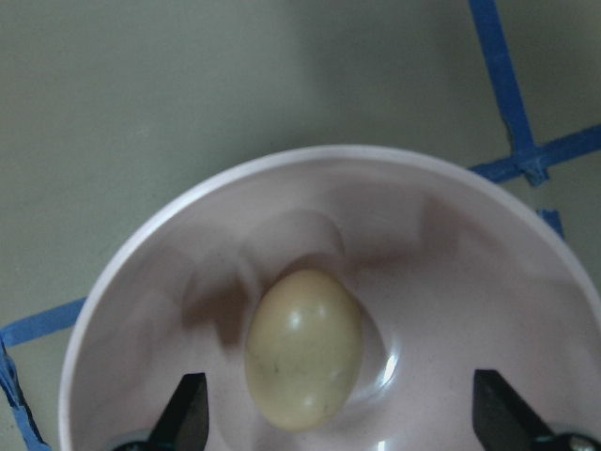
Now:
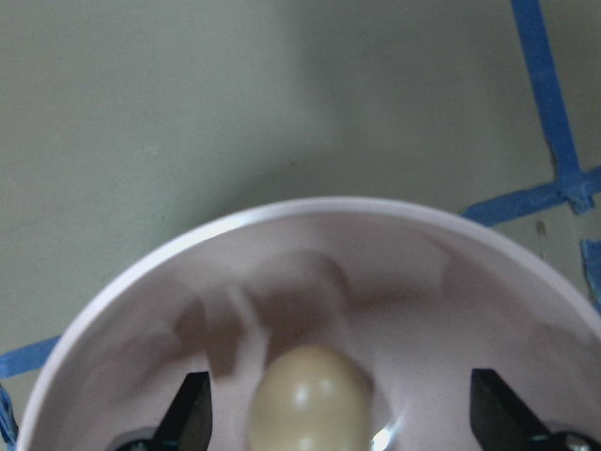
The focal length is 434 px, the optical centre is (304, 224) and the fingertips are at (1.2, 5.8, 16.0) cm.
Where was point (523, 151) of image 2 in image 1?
[481, 128]
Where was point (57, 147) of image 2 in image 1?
[57, 132]
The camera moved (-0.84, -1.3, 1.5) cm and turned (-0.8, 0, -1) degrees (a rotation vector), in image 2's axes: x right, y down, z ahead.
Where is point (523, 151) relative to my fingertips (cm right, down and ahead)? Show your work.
Same point in image 1: (481, 128)
Lens distortion: small
Without the rotation = (481, 128) rotated by (0.8, 0, 1) degrees = (483, 125)
Shift in x = 483 - 523 = -40 px
Pixels from centre = 483 - 304 = 179 px
Depth = (focal length × move right - pixels from centre × move ahead) / shift = (434 × (-0.84) - 179 × 1.5) / (-40) = (-364.56 - 268.5) / (-40) = -633.06 / (-40) = 15.8 cm
Right of the camera = (x - centre x) × depth / focal length = (523 - 304) × 15.8 / 434 = 8.0 cm
Down from the camera = (y - centre y) × depth / focal length = (151 - 224) × 15.8 / 434 = -2.7 cm
Offset = (right, down, depth) - fingertips = (8.0, -2.7, 15.8) - (1.2, 5.8, 16.0) = (6.8, -8.5, -0.2) cm
Would the fingertips close on that exact spot? no
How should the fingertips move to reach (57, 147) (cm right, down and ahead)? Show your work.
Same point in image 1: (57, 132)
Lens distortion: small
Without the rotation = (57, 132) rotated by (0.8, 0, 1) degrees = (58, 121)
Shift in y = 121 - 147 = -26 px
Pixels from centre = 121 - 224 = -103 px
Depth = (focal length × move down - pixels from centre × move ahead) / shift = (434 × (-1.3) - (-103) × 1.5) / (-26) = (-564.2 - (-154.5)) / (-26) = -409.7 / (-26) = 15.8 cm
Right of the camera = (x - centre x) × depth / focal length = (57 - 304) × 15.8 / 434 = -9.0 cm
Down from the camera = (y - centre y) × depth / focal length = (147 - 224) × 15.8 / 434 = -2.8 cm
Offset = (right, down, depth) - fingertips = (-9.0, -2.8, 15.8) - (1.2, 5.8, 16.0) = (-10.2, -8.6, -0.2) cm
Would the fingertips close on that exact spot? no
